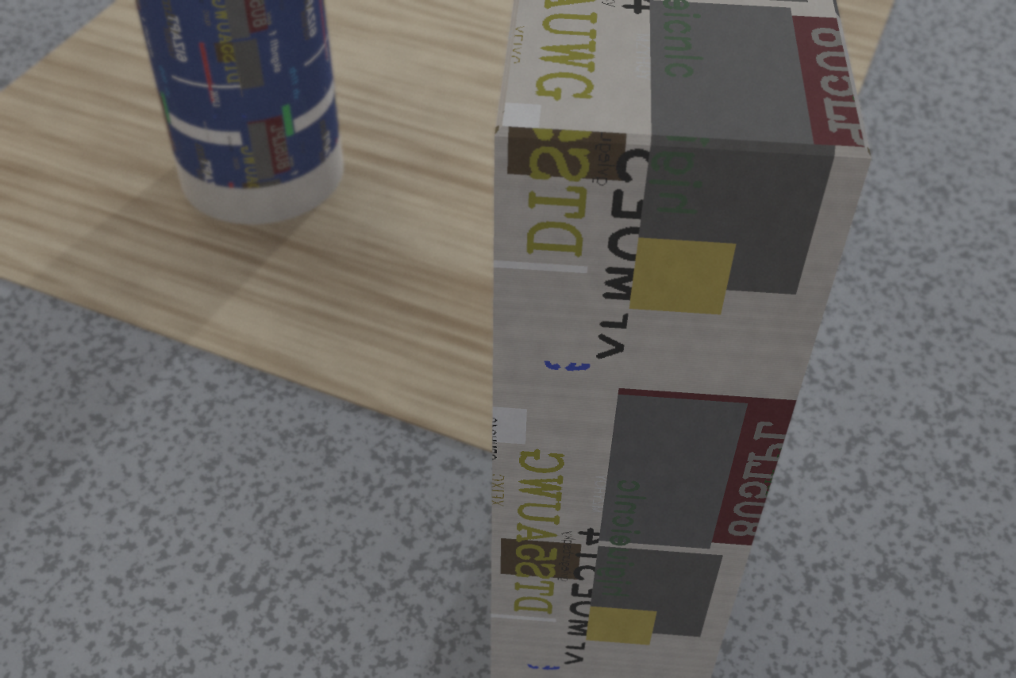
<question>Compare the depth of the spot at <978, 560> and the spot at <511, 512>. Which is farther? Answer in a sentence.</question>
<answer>The farther one is the spot at <978, 560>.</answer>
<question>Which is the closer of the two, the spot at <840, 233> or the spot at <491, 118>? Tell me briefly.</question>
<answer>The spot at <840, 233>, I think.</answer>
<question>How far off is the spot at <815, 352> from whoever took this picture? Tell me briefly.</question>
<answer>About 33.9 cm.</answer>
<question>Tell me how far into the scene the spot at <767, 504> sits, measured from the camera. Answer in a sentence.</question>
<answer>The spot at <767, 504> sits about 30.2 cm away.</answer>
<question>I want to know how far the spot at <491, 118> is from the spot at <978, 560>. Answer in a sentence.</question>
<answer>It's about 22.3 cm.</answer>
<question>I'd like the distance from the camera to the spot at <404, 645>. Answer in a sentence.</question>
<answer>The depth is 27.3 cm.</answer>
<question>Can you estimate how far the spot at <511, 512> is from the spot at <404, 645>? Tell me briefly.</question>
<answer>Roughly 11.3 cm.</answer>
